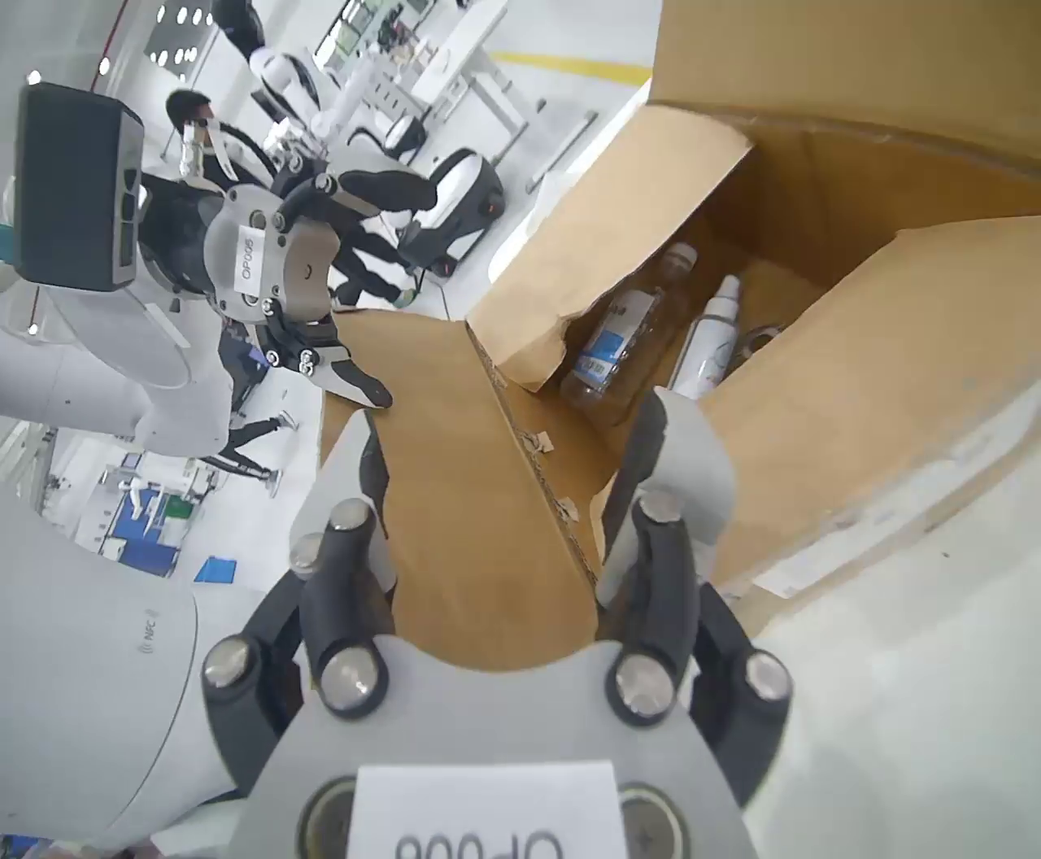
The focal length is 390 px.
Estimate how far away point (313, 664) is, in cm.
6.0
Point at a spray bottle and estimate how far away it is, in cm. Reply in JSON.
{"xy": [707, 334], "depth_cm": 32.0}
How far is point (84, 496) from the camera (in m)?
3.975
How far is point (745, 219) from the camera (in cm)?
30.7
